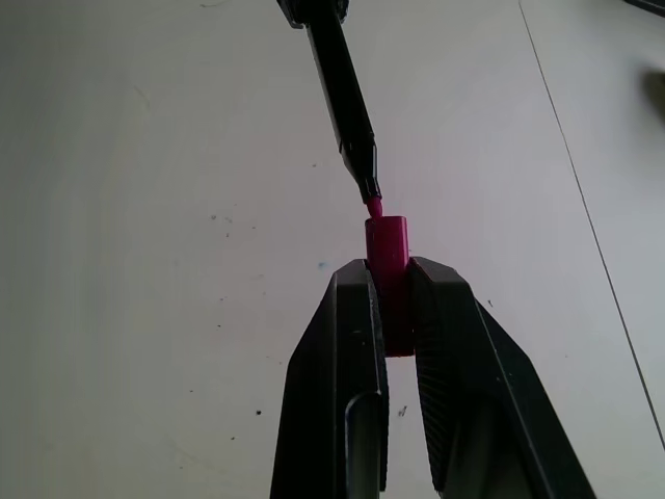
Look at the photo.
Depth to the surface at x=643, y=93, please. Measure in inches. 15.1 in.
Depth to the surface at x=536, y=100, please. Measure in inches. 12.6 in.
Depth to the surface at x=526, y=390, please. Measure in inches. 2.4 in.
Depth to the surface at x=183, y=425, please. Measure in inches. 6.3 in.
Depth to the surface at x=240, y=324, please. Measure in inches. 7.1 in.
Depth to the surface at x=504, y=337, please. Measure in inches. 2.7 in.
